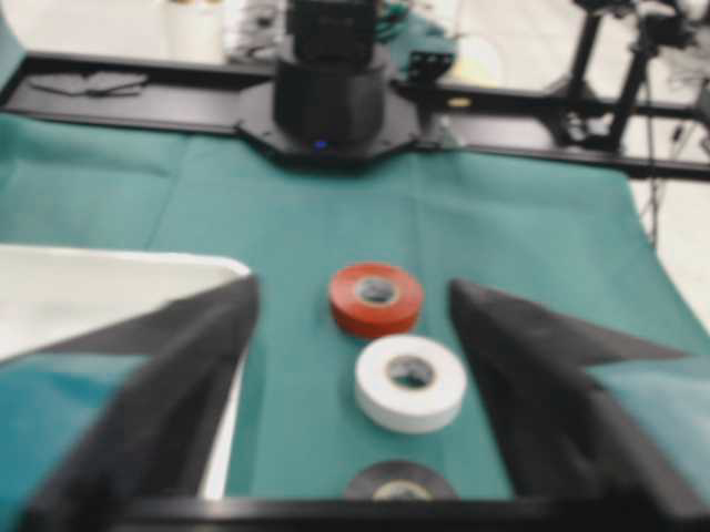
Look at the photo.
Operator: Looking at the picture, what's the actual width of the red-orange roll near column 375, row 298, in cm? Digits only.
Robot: 7.3
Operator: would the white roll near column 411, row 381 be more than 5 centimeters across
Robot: Yes.
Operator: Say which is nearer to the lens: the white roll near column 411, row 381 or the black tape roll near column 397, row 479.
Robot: black tape roll
